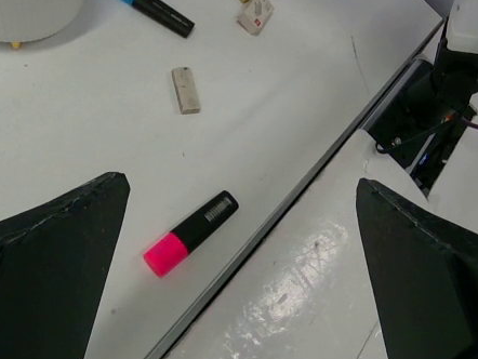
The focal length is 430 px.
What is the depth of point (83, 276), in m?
0.115
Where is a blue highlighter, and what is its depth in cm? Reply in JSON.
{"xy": [150, 4], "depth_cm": 49.0}
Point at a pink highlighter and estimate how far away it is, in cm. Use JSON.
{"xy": [190, 234], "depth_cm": 39.4}
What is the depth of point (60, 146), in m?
0.397
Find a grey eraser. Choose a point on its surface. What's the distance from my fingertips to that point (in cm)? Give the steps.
Where the fingertips would meet: pixel (238, 184), depth ≈ 14.9 cm
Grey eraser: pixel (187, 88), depth ≈ 47.0 cm
Forward = object depth - fingertip depth = 47.0 - 14.9 = 32.1 cm
Right of the fingertips ≈ -7.0 cm
Down from the fingertips ≈ -7.1 cm
Distance = √(forward² + right² + down²) = √(32.1² + (-7.0)² + (-7.1)²) = 33.6 cm
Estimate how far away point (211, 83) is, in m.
0.494
